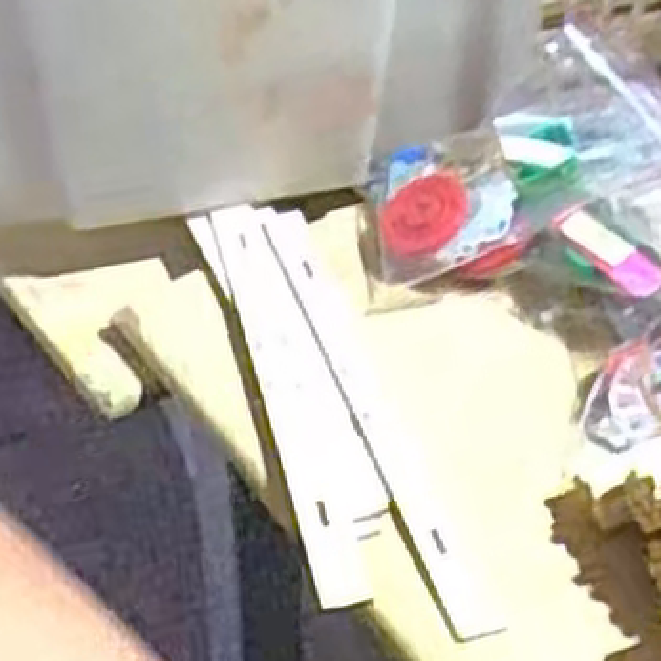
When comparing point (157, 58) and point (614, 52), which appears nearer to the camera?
point (157, 58)

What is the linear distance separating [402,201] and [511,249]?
4.4 centimetres

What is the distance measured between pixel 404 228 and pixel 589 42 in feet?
0.341

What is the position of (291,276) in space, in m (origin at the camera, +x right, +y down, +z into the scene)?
(-0.014, -0.020, 0.519)

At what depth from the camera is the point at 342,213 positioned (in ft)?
1.810

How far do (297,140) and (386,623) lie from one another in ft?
0.640

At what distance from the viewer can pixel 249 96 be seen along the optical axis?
0.500 metres

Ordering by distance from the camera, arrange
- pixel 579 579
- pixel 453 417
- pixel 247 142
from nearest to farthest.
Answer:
1. pixel 579 579
2. pixel 453 417
3. pixel 247 142

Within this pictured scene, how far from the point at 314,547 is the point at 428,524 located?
3.7cm

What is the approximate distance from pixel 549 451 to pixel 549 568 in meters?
0.050

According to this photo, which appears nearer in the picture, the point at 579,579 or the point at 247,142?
the point at 579,579

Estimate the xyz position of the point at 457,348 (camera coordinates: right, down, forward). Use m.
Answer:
(0.045, 0.006, 0.492)

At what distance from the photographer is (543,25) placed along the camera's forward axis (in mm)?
526

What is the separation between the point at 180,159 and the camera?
20.24 inches

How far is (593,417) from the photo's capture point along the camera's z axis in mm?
465

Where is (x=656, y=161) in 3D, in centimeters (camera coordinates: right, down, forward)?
(11.6, -6.0, 49.6)

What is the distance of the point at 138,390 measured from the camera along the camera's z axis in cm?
49.9

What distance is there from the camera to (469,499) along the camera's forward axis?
43.8cm

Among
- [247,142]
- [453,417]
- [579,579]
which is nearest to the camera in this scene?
[579,579]

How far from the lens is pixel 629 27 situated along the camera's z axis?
543 millimetres

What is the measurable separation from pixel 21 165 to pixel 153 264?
0.064 m

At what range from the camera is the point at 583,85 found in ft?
1.783
